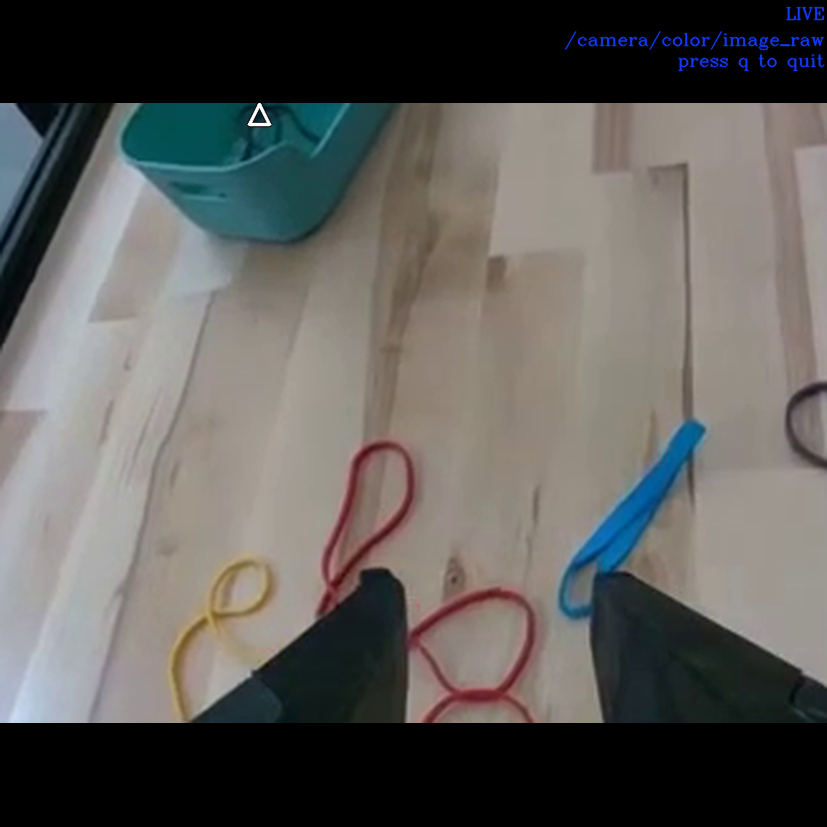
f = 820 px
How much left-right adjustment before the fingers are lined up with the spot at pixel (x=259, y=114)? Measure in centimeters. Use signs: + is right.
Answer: -10.8
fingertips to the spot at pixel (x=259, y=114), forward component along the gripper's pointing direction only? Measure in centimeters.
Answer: 41.0
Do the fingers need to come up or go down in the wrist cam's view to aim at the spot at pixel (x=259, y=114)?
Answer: up
